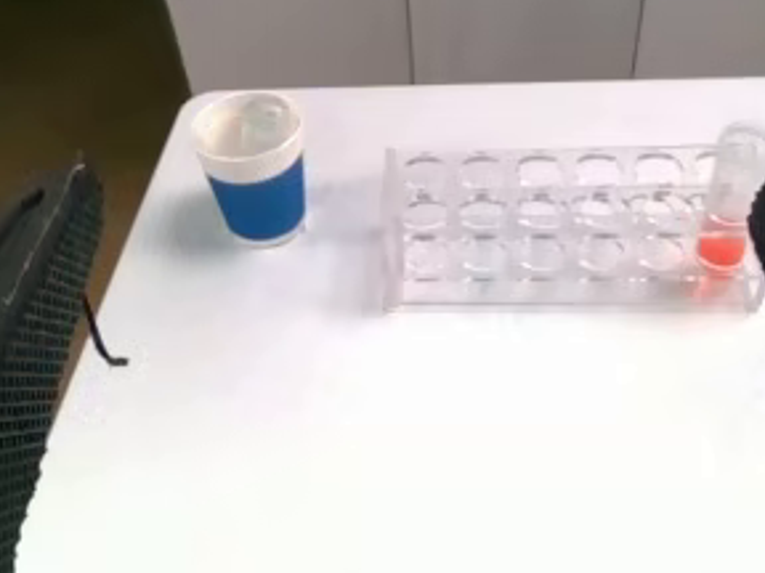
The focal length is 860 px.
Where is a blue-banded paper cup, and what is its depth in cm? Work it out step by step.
Position in the image: (245, 128)
Endpoints: (245, 94), (252, 245)
Size in the image = √((252 - 245)² + (245 - 94)²) = 151 px
True size ≈ 10.7 cm
Depth = focal length × true size / size in the image = 860 × 10.7 / 151 = 60.9 cm
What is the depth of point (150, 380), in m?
0.552
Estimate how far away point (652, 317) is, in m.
0.542
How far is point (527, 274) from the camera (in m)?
0.548
